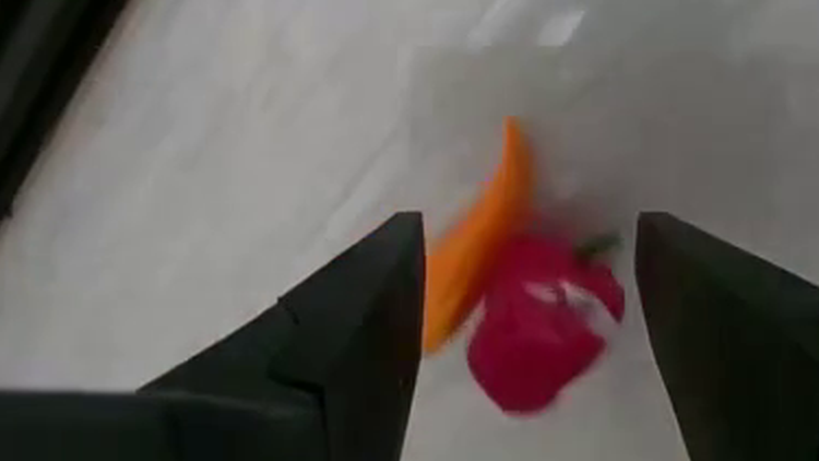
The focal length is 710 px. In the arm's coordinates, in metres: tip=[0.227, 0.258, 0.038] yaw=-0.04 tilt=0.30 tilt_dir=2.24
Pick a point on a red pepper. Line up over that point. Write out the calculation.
Red pepper: pixel (551, 300)
Where the gripper would land: (558, 202)
Offset right in the picture ≈ 0.001 m
Offset up in the picture ≈ -0.013 m
Picture right, in the arm's axes = (cos(yaw), sin(yaw)) = (cos(-0.04), sin(-0.04)) = (0.999, -0.040)
Picture up, in the arm's axes = (-sin(yaw), cos(yaw)) = (0.040, 0.999)
Move = offset right · picture right + offset up · picture up = 0.001 · (0.999, -0.040) + (-0.013) · (0.040, 0.999) = (0.000, -0.013) m
New position = tip + move = (0.227, 0.258) + (0.000, -0.013) = (0.227, 0.245) m
Distance to move = √(0.000² + (-0.013)²) = 0.013 m
Lined up already (within 0.02 m)? 0.013 < 0.02, so yes
